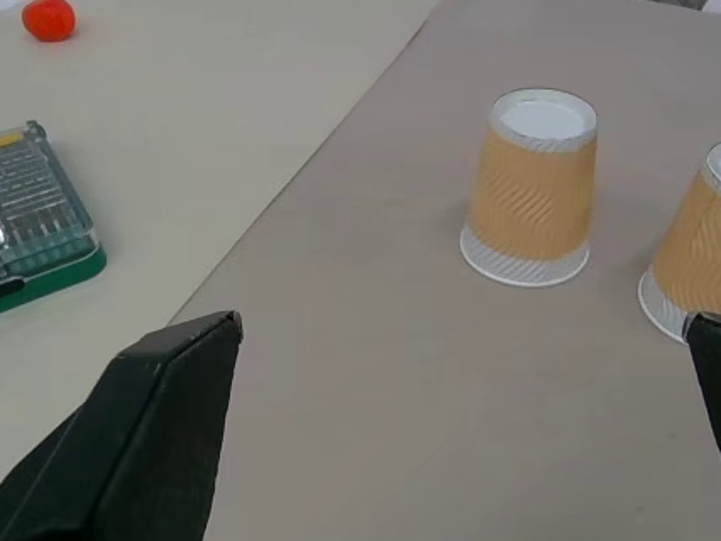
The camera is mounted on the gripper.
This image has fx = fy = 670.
The spot at (357, 257) has a depth from the camera of 37.9 centimeters.
The spot at (535, 508) and the spot at (117, 227) sit about 29.4 centimeters from each other.
The distance from the camera to the spot at (53, 168) is 42.8 centimeters.
From the spot at (361, 154) to the spot at (112, 234) it is 16.8 centimeters.
Of the spot at (552, 296) and the spot at (112, 234), the camera is closer to the spot at (552, 296).
